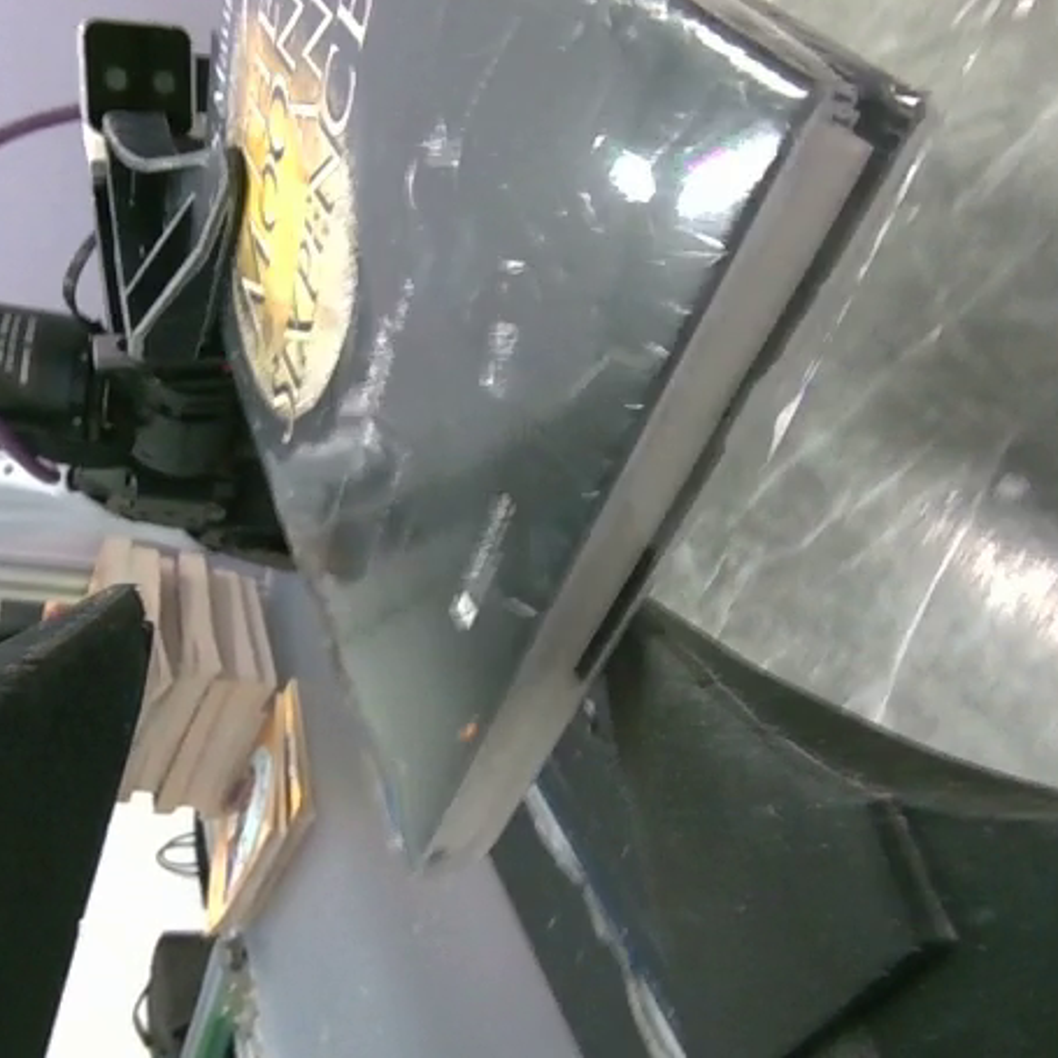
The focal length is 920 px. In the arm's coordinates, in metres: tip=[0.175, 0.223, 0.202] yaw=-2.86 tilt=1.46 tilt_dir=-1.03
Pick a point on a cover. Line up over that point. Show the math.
Cover: at (517, 149)
Spot straight below the gripper: (420, 614)
Error right in the picture ~ 0.058 m
Error up in the picture ~ 0.043 m
Picture right, in the arm's axes = (cos(yaw), sin(yaw)) = (cos(-2.86), sin(-2.86)) = (-0.961, -0.278)
Picture up, in the arm's axes = (-sin(yaw), cos(yaw)) = (0.278, -0.961)
Move = error right * picture right + error up * picture up = 0.058 * (-0.961, -0.278) + 0.043 * (0.278, -0.961) = (-0.044, -0.057) m
New position = tip + move = (0.175, 0.223) + (-0.044, -0.057) = (0.131, 0.166) m
Distance to move = sqrt((-0.044)**2 + (-0.057)**2) = 0.072 m
Lined up already (within 0.02 m)? 0.072 >= 0.02, so no
